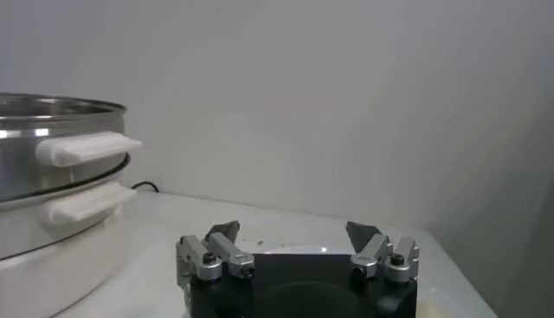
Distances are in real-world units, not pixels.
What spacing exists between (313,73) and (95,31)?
0.494 meters

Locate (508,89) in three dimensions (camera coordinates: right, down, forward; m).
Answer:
(0.421, -0.131, 0.518)

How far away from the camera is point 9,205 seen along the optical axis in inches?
9.51

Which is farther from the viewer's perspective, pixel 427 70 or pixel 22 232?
pixel 427 70

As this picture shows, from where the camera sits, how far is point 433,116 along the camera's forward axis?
21.56 inches

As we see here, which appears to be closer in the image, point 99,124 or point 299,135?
point 99,124

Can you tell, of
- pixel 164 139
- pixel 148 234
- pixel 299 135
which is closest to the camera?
pixel 148 234

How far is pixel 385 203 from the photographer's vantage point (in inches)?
23.89

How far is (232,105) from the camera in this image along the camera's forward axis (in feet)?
1.996

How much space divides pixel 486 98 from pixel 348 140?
0.264 meters

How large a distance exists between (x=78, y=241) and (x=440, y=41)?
0.636 m

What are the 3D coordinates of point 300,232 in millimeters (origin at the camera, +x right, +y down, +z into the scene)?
(41, 144, 560)

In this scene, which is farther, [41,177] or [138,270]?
[138,270]

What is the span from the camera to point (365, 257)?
6.16 inches

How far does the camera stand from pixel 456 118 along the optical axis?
54.2 centimetres

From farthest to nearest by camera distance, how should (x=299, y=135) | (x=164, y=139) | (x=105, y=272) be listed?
(x=164, y=139) > (x=299, y=135) > (x=105, y=272)

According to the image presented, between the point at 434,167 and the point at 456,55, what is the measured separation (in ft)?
0.701

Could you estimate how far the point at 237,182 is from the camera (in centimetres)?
65.0

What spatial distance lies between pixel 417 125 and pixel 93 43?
0.720 m

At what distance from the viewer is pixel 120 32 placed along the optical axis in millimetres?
615

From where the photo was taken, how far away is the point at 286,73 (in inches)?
22.61

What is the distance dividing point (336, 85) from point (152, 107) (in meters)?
0.409

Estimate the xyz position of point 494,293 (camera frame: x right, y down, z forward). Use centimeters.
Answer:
(47.5, 29.5, 62.2)
